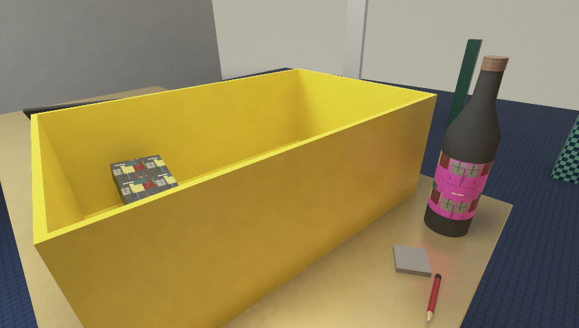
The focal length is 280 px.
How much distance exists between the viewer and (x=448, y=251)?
1.576ft

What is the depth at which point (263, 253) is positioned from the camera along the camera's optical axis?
373mm

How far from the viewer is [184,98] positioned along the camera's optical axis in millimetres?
625

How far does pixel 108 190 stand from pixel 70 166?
3.30 inches

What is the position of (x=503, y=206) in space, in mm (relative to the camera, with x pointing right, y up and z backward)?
(443, -87, -585)

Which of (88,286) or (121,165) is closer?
(88,286)

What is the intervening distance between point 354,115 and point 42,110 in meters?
0.697

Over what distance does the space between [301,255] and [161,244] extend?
0.224 m

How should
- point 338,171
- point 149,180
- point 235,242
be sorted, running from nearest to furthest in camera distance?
point 235,242 → point 338,171 → point 149,180

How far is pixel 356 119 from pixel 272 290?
0.446 m

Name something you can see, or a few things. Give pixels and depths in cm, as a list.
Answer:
- tile (411,261): 45.1 cm
- pencil (433,296): 39.6 cm
- bottle (467,156): 43.7 cm

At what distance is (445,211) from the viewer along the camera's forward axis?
493 mm

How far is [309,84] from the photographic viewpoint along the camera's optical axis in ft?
2.567

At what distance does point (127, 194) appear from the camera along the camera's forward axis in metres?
0.494

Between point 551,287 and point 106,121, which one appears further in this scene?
point 551,287

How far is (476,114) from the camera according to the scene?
0.422m

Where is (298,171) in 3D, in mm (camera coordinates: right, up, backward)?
(12, -10, -360)

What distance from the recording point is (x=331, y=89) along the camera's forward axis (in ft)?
2.383
